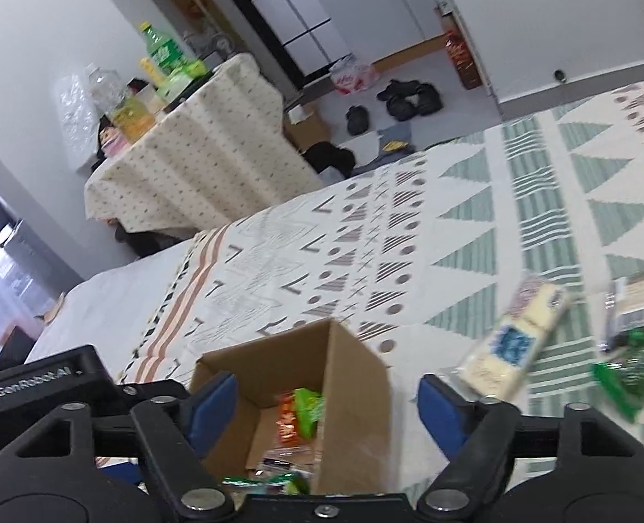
Q: What's the camera's distance to the spot at pixel x=468, y=414 in millimetres? Digits only.
A: 92
Q: If I'm looking through this camera, how far away is the spot at pixel x=491, y=352 in millimetres? Digits only.
A: 286
Q: Give me the depth of the spot at pixel x=200, y=146. Use millimetres. Digits only.
A: 893
Q: Compare the spot at pixel x=252, y=98 with the spot at pixel x=554, y=74: which one is closer to the camera?
A: spot at pixel x=252, y=98
Q: How far into the scene is the spot at pixel x=629, y=299, counting from the camera in millimetres? Digits only.
A: 242
Q: Find the distance between the spot at pixel x=224, y=87 and the camera. Use millimetres. Digits only.
A: 888
Q: Please compute the straight-line distance between the spot at pixel x=200, y=146 and the spot at pixel x=252, y=98. Use millimetres. Digits only.
A: 201
